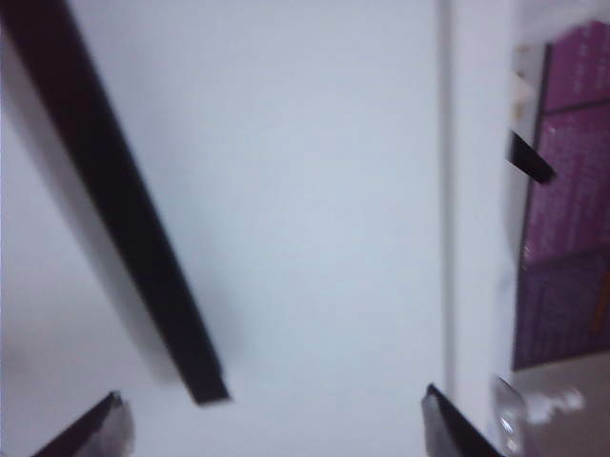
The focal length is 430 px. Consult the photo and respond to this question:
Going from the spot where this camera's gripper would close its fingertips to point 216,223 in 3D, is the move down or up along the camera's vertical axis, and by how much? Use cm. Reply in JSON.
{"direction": "up", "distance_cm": 4.0}

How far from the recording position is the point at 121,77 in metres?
0.12

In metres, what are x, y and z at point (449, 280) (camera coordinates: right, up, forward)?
(0.052, -0.019, 0.165)

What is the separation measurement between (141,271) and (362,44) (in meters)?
0.09

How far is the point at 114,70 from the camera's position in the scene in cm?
11.4

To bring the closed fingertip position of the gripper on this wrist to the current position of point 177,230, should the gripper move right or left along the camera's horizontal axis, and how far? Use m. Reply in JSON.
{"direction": "left", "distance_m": 0.035}

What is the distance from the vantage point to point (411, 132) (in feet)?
0.43

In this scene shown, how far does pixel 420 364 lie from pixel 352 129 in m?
0.11

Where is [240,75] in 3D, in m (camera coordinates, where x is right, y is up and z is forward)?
(-0.020, 0.042, 0.119)

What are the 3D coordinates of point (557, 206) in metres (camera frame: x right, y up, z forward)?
(0.577, 0.056, 1.029)

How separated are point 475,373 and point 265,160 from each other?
13.9 centimetres

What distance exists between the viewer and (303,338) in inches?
6.85

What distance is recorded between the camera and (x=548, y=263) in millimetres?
1129

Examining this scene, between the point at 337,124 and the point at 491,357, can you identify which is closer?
the point at 337,124

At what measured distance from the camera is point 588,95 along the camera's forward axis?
876mm

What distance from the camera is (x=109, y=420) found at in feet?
0.29

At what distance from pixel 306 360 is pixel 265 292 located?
41 mm

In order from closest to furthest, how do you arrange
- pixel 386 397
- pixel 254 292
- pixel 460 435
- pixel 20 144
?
pixel 460 435 → pixel 20 144 → pixel 254 292 → pixel 386 397

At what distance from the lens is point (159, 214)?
5.38 inches

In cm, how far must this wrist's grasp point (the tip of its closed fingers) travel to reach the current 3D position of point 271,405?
10.7

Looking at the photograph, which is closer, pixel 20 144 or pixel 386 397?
pixel 20 144

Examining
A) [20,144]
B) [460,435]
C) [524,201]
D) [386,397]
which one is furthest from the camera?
[524,201]

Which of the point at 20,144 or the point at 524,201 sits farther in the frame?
the point at 524,201

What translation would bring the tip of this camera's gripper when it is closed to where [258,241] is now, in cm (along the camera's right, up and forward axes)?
(-0.9, 3.4, 5.2)

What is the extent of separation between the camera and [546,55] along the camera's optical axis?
0.82 meters

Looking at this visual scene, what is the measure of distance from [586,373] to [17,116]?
5.437 feet

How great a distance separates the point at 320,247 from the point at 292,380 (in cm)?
7.0
